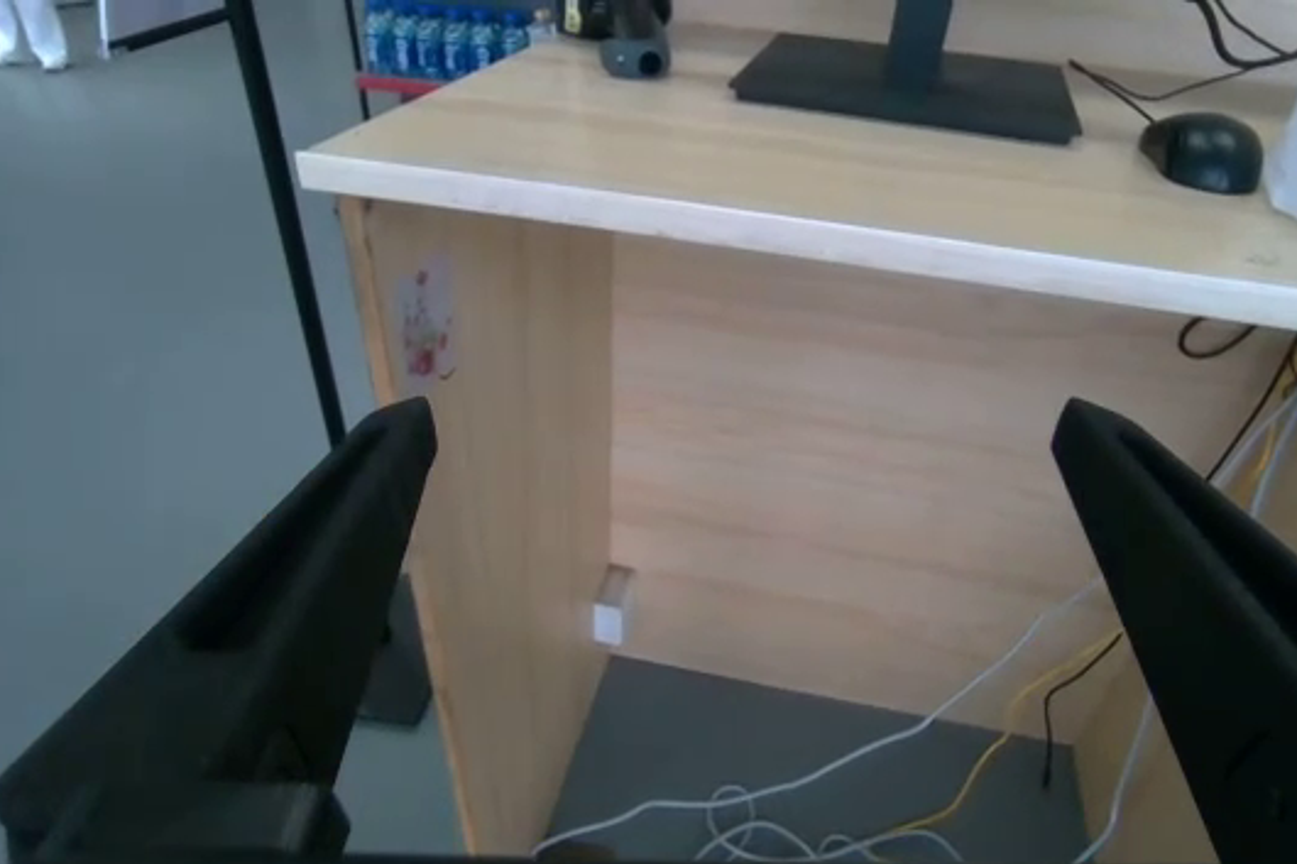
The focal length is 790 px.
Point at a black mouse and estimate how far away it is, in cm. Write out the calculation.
Location: (1200, 148)
Opposite edges: (1140, 142), (1261, 159)
Size in the image = sqrt((1261 - 1140)^2 + (159 - 142)^2) = 122 px
Actual size: about 6.7 cm
Depth = focal length * actual size / size in the image = 790 * 6.7 / 122 = 43.4 cm
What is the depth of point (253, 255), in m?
2.211
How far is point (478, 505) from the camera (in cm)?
66.8
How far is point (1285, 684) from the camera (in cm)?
7.8
